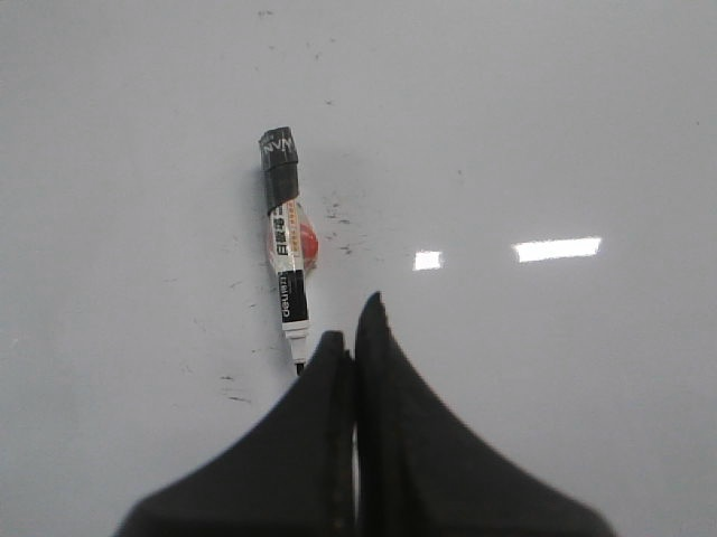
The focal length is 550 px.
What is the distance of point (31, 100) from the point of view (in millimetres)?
352

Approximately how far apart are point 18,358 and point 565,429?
0.32 meters

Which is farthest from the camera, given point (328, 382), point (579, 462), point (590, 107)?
point (590, 107)

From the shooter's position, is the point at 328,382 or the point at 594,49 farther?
the point at 594,49

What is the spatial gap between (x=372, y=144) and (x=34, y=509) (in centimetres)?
29.2

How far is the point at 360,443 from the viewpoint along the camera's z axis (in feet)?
0.35

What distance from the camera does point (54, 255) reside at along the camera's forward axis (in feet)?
1.11

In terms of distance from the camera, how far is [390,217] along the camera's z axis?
0.33m

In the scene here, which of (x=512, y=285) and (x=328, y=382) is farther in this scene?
(x=512, y=285)

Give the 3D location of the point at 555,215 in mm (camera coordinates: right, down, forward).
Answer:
(116, -17, 327)

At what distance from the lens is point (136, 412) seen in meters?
0.33

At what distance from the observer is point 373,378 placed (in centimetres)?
10.1

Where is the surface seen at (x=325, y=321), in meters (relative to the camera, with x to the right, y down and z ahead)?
(-0.020, 0.047, 0.327)

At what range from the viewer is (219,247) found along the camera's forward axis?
335 millimetres

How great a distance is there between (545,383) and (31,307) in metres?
0.31

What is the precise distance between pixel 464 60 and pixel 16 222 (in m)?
0.29

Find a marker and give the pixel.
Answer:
[288,263]

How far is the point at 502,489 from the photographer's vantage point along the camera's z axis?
0.06 m
